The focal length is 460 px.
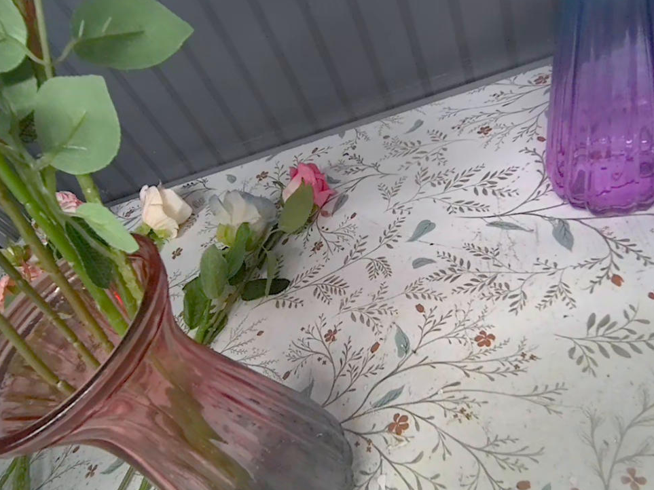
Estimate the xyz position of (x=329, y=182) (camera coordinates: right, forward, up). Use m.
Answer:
(0.005, 0.566, 0.071)

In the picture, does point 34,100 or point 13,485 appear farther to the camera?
point 13,485

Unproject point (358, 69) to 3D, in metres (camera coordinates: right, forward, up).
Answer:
(0.045, 0.612, 0.217)

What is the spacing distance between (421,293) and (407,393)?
90mm

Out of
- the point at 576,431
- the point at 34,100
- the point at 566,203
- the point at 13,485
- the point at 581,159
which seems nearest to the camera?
the point at 34,100

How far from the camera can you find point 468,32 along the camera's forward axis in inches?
21.88

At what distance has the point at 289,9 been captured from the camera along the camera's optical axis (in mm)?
569

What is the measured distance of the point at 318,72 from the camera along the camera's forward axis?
62.2 centimetres

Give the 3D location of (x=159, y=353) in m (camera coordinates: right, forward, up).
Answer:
(-0.067, 0.193, -0.042)

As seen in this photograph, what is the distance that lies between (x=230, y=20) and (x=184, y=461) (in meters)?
0.515

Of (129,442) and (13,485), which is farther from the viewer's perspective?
(13,485)

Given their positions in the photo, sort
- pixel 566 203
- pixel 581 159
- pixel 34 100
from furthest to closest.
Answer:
pixel 566 203, pixel 581 159, pixel 34 100

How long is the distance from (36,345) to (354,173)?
0.386m

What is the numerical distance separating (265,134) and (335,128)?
108 millimetres

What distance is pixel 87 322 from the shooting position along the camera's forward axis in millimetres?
203

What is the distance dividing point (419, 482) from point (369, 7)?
489mm

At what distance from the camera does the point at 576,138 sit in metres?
0.334

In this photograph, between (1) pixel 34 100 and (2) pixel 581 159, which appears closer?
(1) pixel 34 100

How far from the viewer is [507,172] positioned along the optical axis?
0.445m

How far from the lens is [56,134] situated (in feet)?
0.592

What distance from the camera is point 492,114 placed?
0.511 meters

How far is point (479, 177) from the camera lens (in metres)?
0.460

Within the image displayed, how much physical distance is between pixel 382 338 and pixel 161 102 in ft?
1.609
